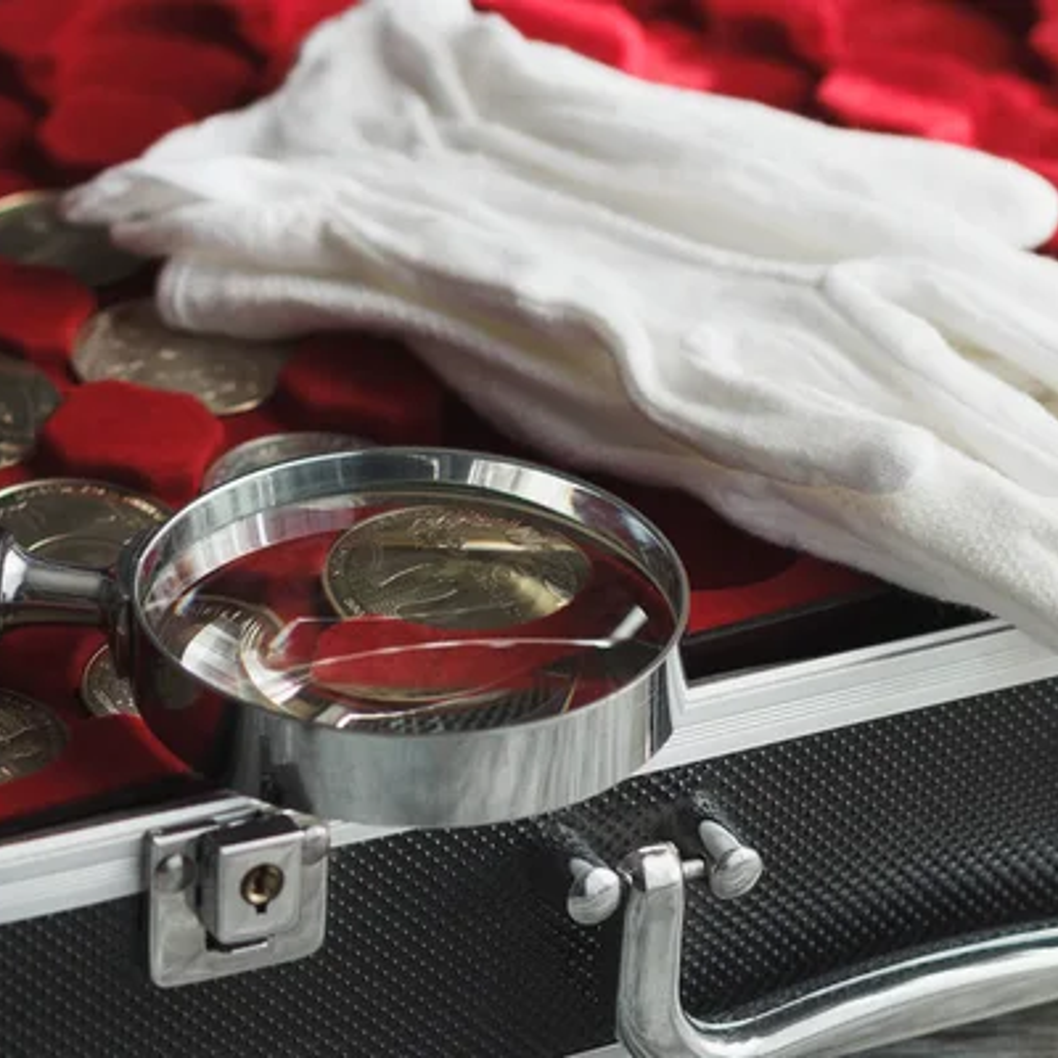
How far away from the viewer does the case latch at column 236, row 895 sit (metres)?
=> 0.660 m
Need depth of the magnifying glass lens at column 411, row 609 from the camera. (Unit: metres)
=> 0.678 m
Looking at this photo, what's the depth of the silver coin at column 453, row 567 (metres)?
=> 0.685 m
